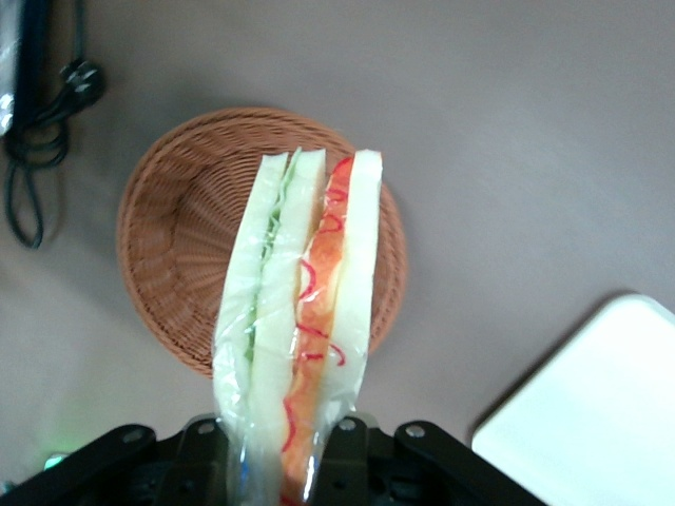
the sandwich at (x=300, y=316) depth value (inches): 5.2
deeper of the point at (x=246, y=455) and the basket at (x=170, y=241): basket at (x=170, y=241)
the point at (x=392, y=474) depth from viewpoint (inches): 4.1
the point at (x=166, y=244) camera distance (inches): 17.8
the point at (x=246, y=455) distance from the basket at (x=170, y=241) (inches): 15.2
